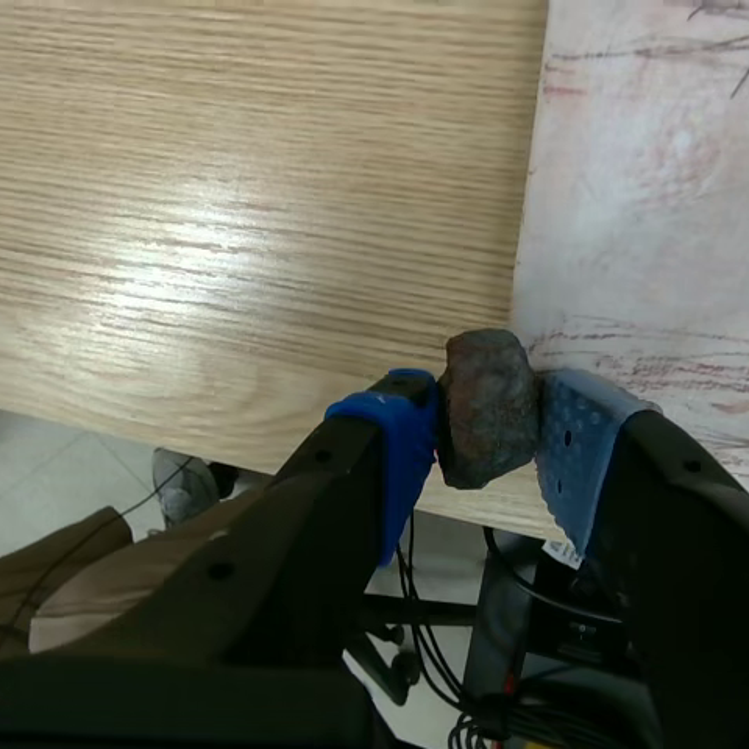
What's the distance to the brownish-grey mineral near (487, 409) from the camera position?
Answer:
Approx. 136 mm
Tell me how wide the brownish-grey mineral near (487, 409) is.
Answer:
Approx. 23 mm
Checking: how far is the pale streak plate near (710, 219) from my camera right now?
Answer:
Approx. 102 mm
